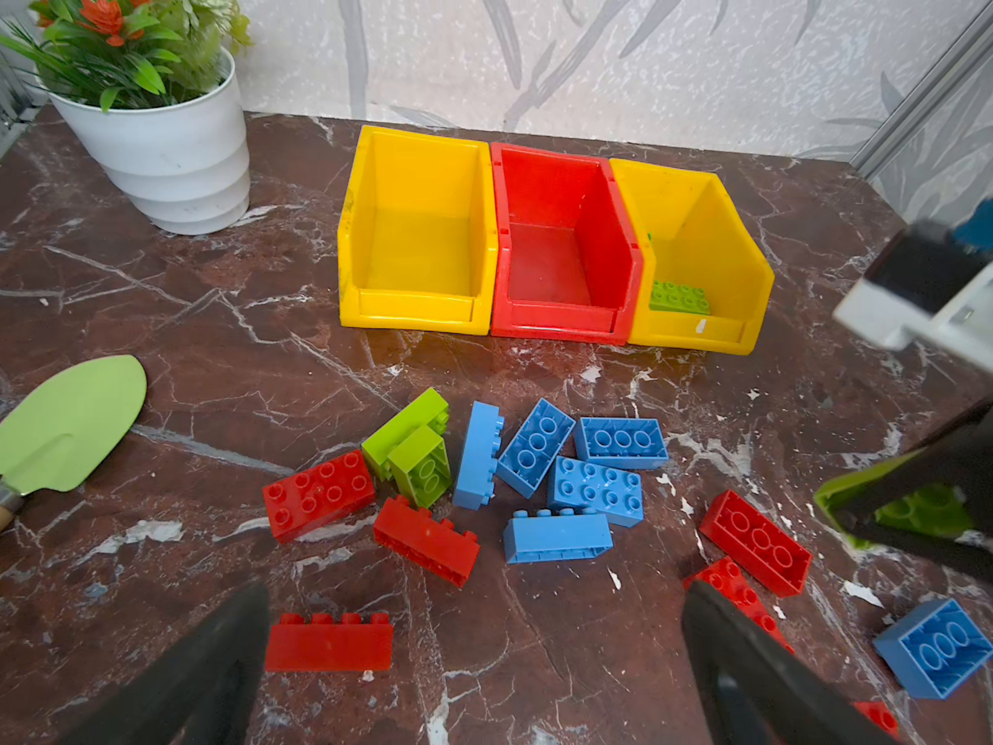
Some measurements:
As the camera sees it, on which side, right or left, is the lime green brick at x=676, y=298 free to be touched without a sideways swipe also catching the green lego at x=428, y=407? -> right
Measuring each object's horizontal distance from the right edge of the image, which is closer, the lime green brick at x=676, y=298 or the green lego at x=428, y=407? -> the lime green brick
